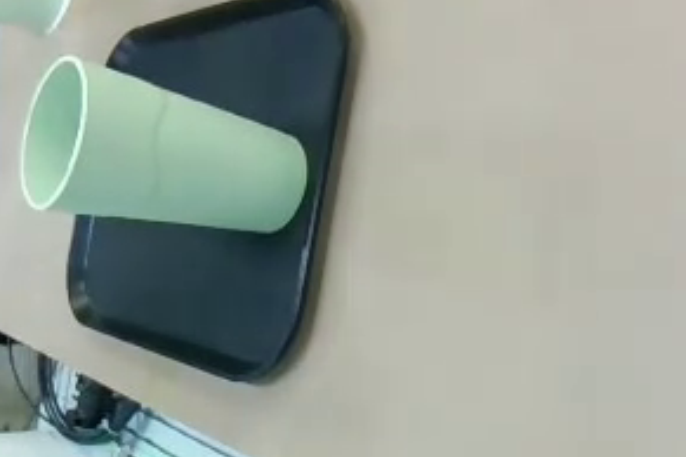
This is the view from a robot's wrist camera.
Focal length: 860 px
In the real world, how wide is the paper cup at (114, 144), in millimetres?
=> 73 millimetres
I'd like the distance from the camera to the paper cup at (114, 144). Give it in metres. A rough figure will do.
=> 0.43 metres
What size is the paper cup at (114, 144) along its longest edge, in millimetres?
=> 171 millimetres
